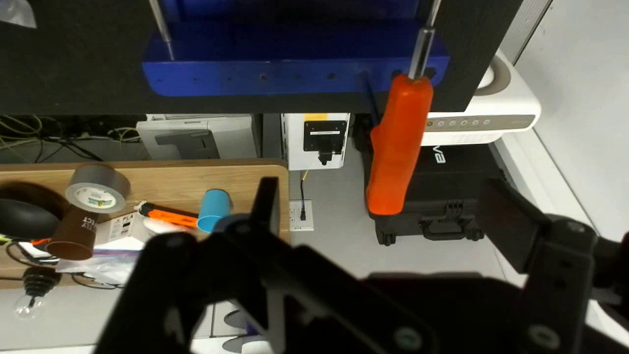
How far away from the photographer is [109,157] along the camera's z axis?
4.684ft

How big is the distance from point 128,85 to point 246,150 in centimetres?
89.5

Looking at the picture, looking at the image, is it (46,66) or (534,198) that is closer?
(46,66)

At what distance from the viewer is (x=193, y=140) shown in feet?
3.872

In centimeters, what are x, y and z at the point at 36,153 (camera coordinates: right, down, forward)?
(-110.6, -10.1, 142.8)

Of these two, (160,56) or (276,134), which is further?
(276,134)

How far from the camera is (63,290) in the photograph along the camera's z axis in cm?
112.1

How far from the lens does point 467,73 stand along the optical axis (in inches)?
12.57

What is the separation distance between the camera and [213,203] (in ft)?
2.524

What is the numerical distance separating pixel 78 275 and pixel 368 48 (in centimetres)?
116.9

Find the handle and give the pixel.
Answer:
(398, 148)

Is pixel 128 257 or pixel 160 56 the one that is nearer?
pixel 160 56

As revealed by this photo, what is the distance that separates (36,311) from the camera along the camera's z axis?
3.452 feet

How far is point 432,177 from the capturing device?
1.042 meters

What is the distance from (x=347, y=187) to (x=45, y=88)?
1109 millimetres

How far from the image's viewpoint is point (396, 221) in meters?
1.063

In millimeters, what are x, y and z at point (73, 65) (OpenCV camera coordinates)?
(-201, -94, 300)

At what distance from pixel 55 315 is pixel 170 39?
1194 millimetres
